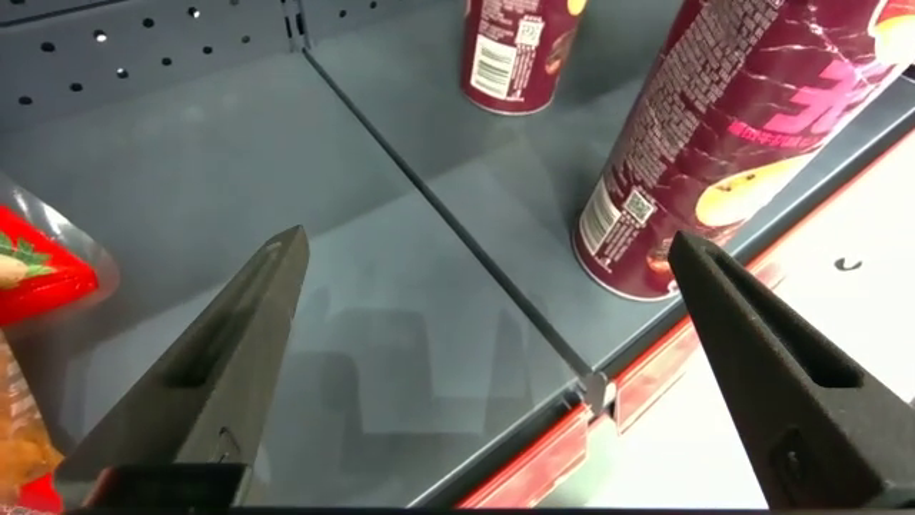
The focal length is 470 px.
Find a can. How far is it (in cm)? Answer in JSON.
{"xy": [774, 66], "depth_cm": 13.4}
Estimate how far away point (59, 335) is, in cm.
20.3
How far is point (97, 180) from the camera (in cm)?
26.5
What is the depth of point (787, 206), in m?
0.298
